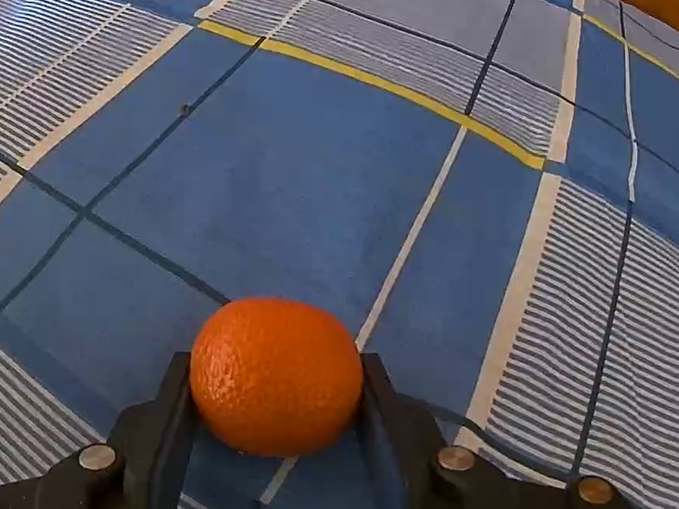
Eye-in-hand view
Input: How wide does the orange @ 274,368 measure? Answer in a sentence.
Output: I'd say 1.4 inches.
